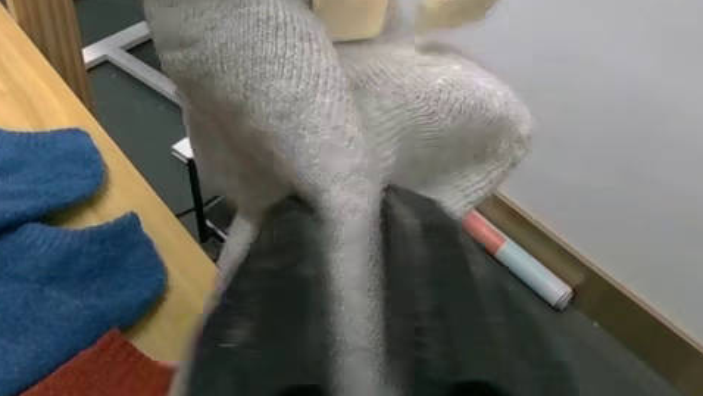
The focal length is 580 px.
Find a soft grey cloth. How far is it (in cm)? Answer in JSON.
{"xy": [288, 112], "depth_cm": 9.3}
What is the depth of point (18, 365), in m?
0.234
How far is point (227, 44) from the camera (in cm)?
9.9
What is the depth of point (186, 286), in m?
0.280
